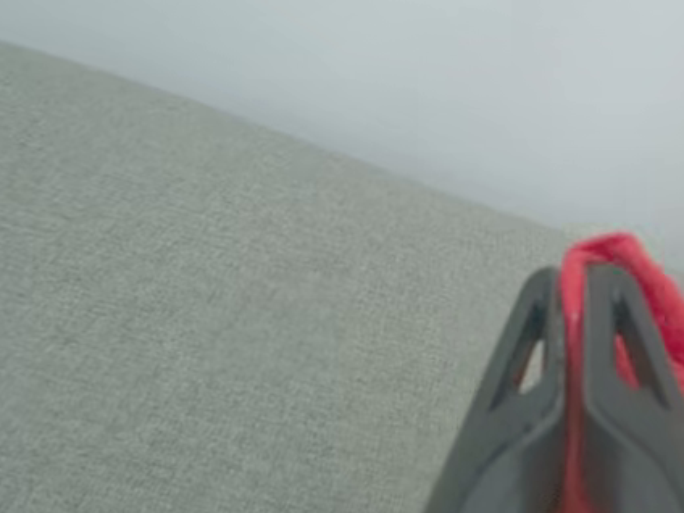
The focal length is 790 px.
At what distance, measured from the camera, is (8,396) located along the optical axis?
0.827ft

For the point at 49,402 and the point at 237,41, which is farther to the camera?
the point at 237,41

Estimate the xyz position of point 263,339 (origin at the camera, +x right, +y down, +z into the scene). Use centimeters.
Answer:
(-2.5, 2.9, 28.7)

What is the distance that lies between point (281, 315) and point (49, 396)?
7.8 cm

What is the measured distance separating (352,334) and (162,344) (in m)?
0.063

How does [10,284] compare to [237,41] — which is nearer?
[10,284]

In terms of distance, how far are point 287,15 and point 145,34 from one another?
0.098 m

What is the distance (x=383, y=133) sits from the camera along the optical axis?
0.560 metres

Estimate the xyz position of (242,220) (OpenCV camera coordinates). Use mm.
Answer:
(-38, -15, 344)

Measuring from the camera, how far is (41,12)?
1.913 feet

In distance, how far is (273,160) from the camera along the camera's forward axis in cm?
39.5

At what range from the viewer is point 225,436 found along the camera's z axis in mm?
250

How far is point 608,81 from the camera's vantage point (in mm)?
498

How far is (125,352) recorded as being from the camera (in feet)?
0.894

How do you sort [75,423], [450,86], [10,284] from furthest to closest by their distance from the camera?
1. [450,86]
2. [10,284]
3. [75,423]

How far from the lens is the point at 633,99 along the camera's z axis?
49.9cm

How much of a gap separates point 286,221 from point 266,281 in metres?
0.044

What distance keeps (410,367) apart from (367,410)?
0.092 feet

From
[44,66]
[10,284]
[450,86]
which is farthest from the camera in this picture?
[450,86]

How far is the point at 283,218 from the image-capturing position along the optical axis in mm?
350

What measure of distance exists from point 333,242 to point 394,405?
9.4cm

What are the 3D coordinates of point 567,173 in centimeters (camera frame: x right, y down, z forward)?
(15.7, -6.0, 53.8)

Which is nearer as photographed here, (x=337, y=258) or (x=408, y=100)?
(x=337, y=258)
